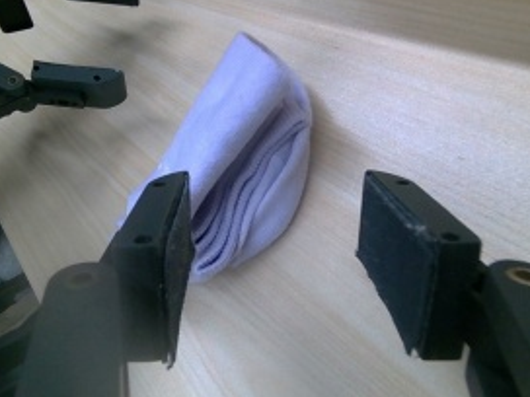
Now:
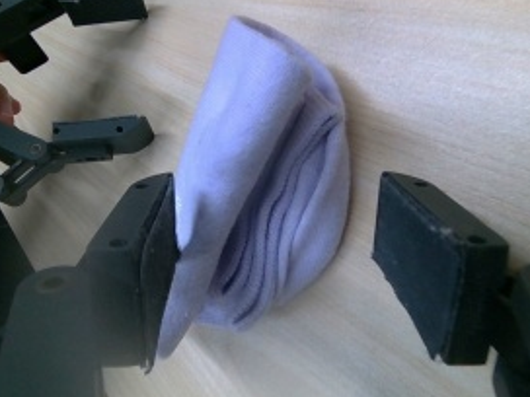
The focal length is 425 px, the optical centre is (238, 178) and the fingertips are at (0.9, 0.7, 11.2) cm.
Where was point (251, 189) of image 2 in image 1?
[230, 162]
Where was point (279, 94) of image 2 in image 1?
[266, 93]
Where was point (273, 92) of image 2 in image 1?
[262, 91]
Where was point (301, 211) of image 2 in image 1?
[265, 189]
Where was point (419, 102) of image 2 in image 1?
[367, 123]
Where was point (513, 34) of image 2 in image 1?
[438, 85]
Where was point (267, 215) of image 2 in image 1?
[239, 189]
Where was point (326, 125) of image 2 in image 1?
[296, 127]
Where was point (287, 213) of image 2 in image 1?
[255, 189]
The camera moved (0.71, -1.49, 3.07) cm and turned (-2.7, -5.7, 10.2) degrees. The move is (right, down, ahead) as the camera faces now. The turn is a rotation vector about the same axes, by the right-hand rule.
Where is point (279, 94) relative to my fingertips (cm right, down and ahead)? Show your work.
Match in image 1: (266, 93)
Lens distortion: small
Corrected for the turn = (266, 93) rotated by (2.7, 5.7, -10.2) degrees = (291, 64)
Shift in y = 64 − 94 = -30 px
Pixels from centre = 64 − 178 = -114 px
Depth = (focal length × move down − pixels from centre × move ahead) ÷ shift = (425 × (-1.49) − (-114) × 3.07) ÷ (-30) = (-633.25 − (-349.98)) ÷ (-30) = -283.27 ÷ (-30) = 9.4 cm
Right of the camera = (x − centre x) × depth ÷ focal length = (279 − 238) × 9.4 ÷ 425 = 0.9 cm
Down from the camera = (y − centre y) × depth ÷ focal length = (94 − 178) × 9.4 ÷ 425 = -1.9 cm
From the fingertips = (right, down, depth) − fingertips = (0.9, -1.9, 9.4) − (0.9, 0.7, 11.2) = (0.0, -2.6, -1.8) cm
Would closing now pinch that exact spot? no
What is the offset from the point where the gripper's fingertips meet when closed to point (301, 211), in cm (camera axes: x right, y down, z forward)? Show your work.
Match in image 1: (265, 189)
Lens distortion: small
Corrected for the turn = (265, 189) rotated by (2.7, 5.7, -10.2) degrees = (307, 160)
Shift in y = 160 − 211 = -51 px
Pixels from centre = 160 − 178 = -18 px
Depth = (focal length × move down − pixels from centre × move ahead) ÷ shift = (425 × (-1.49) − (-18) × 3.07) ÷ (-51) = (-633.25 − (-55.26)) ÷ (-51) = -577.99 ÷ (-51) = 11.3 cm
Right of the camera = (x − centre x) × depth ÷ focal length = (301 − 238) × 11.3 ÷ 425 = 1.7 cm
Down from the camera = (y − centre y) × depth ÷ focal length = (211 − 178) × 11.3 ÷ 425 = 0.9 cm
From the fingertips = (right, down, depth) − fingertips = (1.7, 0.9, 11.3) − (0.9, 0.7, 11.2) = (0.8, 0.2, 0.1) cm
Would closing now pinch that exact spot? yes
